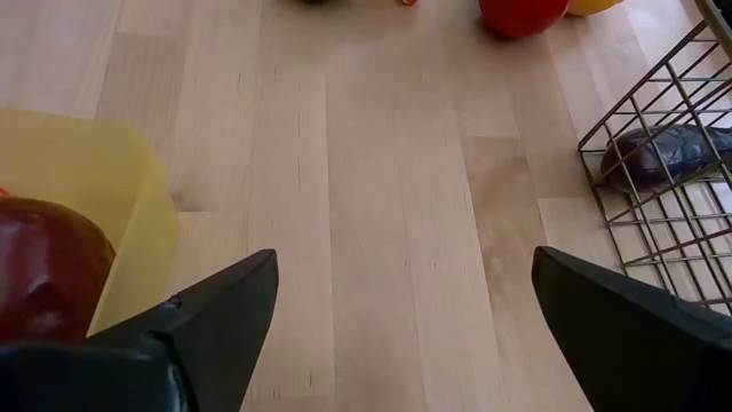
Looking through the wrist camera, on which side of the gripper would you find the red toy tomato at [517, 17]: right or left? right
Which piece, right or left, would the red toy tomato at [517, 17] land in if the picture were sliced top to bottom at a point between the dark red apple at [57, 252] and the red toy tomato at [517, 17]? right
Considering only the red toy tomato at [517, 17] and the dark red apple, is the dark red apple in the background or the foreground? the foreground
If the camera were focused on the red toy tomato at [517, 17], would switching to the dark red apple mean focusing nearer? yes
If the robot turned its wrist camera as little as possible so that the dark red apple ended up dead centre, would it turn left or right? left
Reading the image from its top edge downward, does the red toy tomato at [517, 17] come after the dark red apple? no
